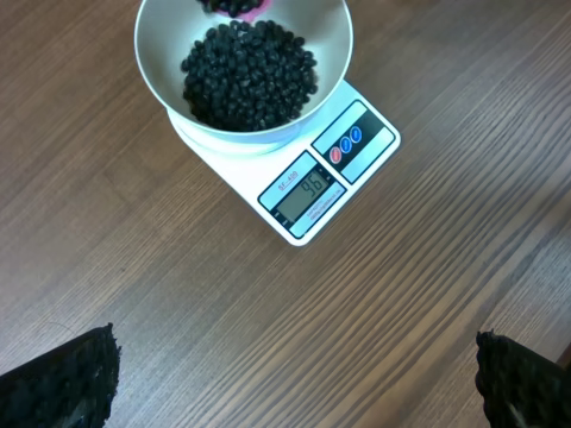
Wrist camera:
How far are the surface at <123, 310> and the surface at <196, 143> from each other? Use centimeters.
Answer: 16.9
How far are the surface at <376, 32> and the surface at <163, 323> from each other? Use centimeters.
Answer: 36.6
How far are the surface at <407, 50> and the surface at <458, 396> from each other? Use centimeters.
Answer: 35.0
Give me the depth of the surface at <496, 54>. Use centimeters.
Answer: 40.3
Where along the depth axis is the surface at <123, 310>, counting from the camera? Use centimeters.
Answer: 36.3
Depth reading at the surface at <196, 143>? Use centimeters.
Answer: 36.1
Does the surface at <407, 50> lie beyond 80 cm of the camera?
Answer: nope
Please tell me the depth of the surface at <163, 323> as seen from the camera. Use centimeters.
Answer: 36.1
